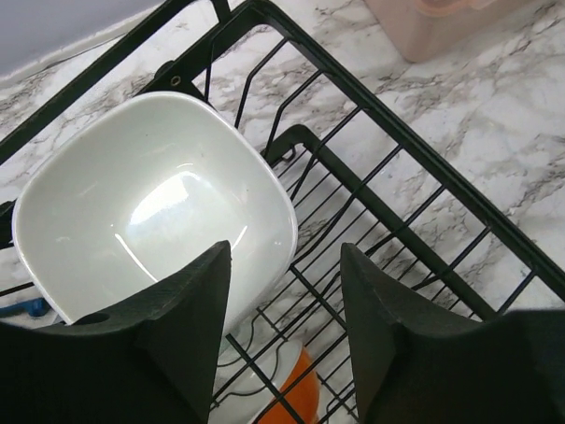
fingertip-to-glossy white bowl at (x=159, y=181) distance: 8 cm.
approach-axis distance from the fingertips to the pink translucent box at (x=426, y=13): 25 cm.
hand lateral shift for the pink translucent box at (x=426, y=13): Right by 11 cm.
